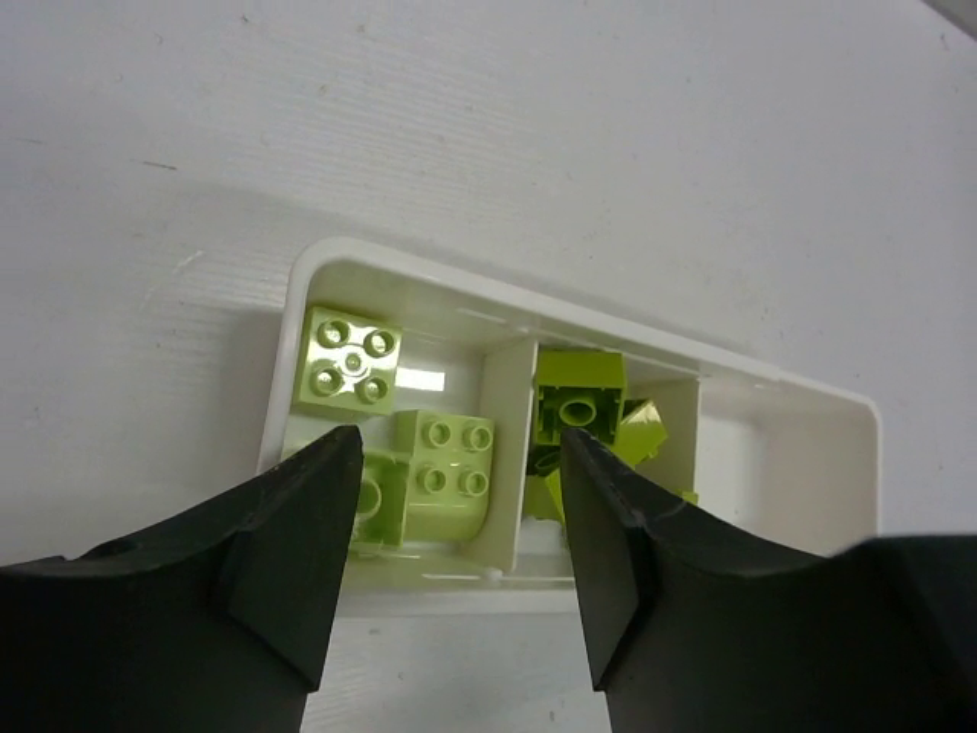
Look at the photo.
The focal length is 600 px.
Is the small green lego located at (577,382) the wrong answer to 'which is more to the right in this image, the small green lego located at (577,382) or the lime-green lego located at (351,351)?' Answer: No.
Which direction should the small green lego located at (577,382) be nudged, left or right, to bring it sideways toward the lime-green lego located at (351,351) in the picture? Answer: Left.
